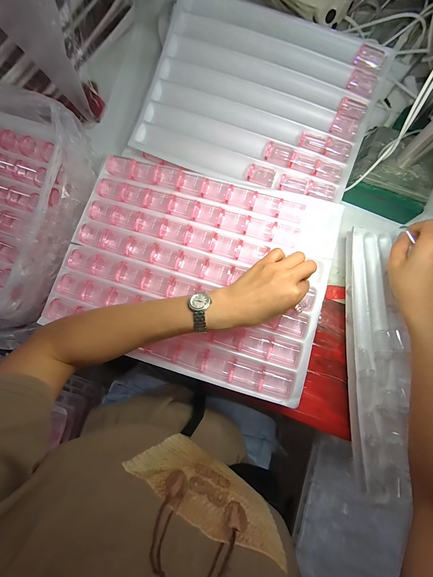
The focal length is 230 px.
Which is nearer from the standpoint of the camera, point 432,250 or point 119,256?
point 432,250

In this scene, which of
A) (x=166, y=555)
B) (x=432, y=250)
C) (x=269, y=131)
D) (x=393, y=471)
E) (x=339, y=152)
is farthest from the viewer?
(x=269, y=131)

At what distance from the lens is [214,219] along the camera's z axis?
36.0cm

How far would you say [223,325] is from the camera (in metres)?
0.266

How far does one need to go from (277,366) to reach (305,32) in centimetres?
60.2

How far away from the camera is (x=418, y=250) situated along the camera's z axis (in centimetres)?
27.4

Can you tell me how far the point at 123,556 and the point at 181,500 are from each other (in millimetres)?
67

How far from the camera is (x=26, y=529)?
15.3 cm

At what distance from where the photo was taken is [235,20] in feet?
1.446

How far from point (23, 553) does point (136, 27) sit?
2.686 ft

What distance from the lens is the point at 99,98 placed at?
1.555 ft

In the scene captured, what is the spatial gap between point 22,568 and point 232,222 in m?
0.376

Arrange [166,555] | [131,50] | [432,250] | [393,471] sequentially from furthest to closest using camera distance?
[131,50], [393,471], [432,250], [166,555]

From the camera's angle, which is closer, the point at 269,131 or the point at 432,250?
the point at 432,250

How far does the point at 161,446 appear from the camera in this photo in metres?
0.276

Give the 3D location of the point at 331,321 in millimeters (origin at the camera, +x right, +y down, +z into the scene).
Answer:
(197, 57, 399)

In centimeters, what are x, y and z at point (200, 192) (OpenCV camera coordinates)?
(-2.6, -15.2, 37.1)

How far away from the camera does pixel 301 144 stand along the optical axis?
407mm

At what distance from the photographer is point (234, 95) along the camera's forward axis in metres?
0.475

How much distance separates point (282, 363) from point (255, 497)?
0.152 meters

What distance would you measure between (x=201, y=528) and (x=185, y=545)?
2.3 cm

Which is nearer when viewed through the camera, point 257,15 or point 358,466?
point 358,466

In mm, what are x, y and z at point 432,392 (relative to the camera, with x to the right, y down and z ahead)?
(231, 111, 250)
